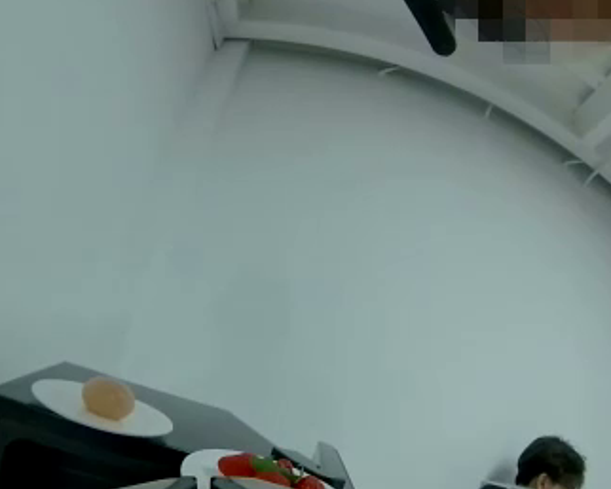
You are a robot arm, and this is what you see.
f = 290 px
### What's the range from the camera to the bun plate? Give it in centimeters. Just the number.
16.8

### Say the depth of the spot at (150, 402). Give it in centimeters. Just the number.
35.6

